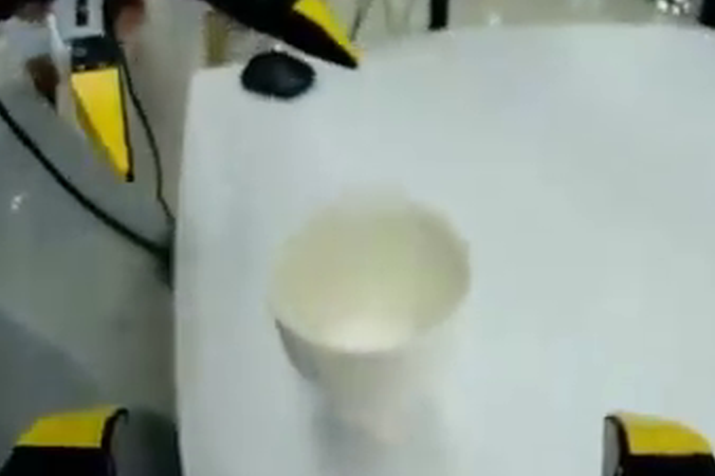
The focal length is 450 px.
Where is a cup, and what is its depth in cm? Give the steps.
Pixel: (369, 288)
Edge pixels: (290, 239), (446, 359)
Apparent size = sqrt((446 - 290)^2 + (359 - 239)^2) = 197 px
Physical size ≈ 7.0 cm
Distance = focal length * physical size / apparent size = 450 * 7.0 / 197 = 16.0 cm
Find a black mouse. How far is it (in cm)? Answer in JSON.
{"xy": [276, 75], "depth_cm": 47.1}
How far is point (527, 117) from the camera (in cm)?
42.5
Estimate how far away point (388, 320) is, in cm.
15.8
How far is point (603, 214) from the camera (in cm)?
32.1
